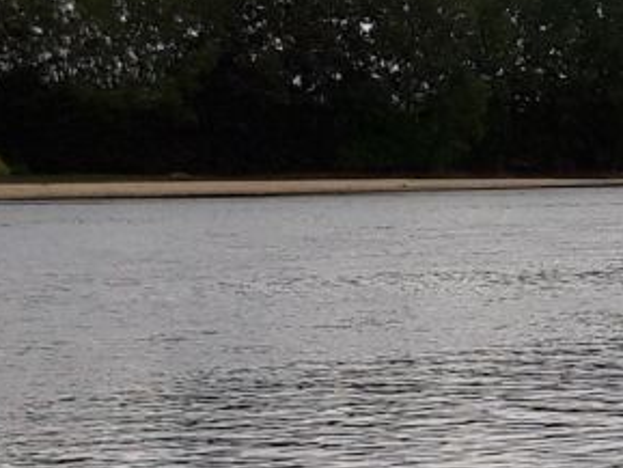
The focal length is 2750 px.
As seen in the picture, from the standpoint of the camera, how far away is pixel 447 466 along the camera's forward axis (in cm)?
1862

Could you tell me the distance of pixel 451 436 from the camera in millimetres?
20687

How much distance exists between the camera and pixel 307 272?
51.7 m

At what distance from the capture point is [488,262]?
183 ft

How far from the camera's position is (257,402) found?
79.4 feet

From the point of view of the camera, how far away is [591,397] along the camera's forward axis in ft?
77.5
